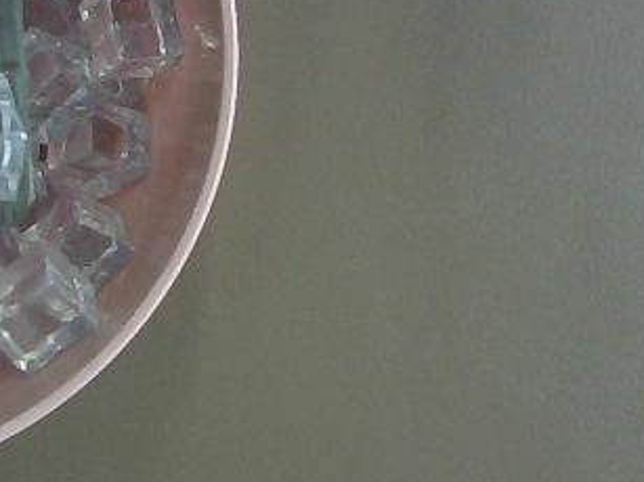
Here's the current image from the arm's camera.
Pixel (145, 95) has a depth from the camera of 27.6 cm.
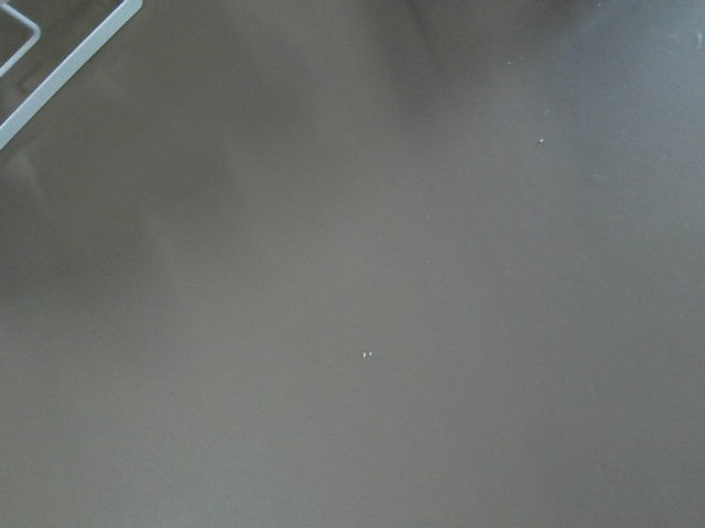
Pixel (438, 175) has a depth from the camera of 32.3 cm.
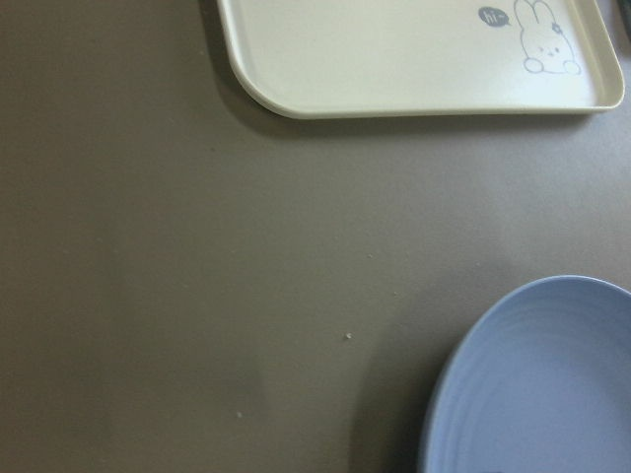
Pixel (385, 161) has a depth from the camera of 26.4 cm.
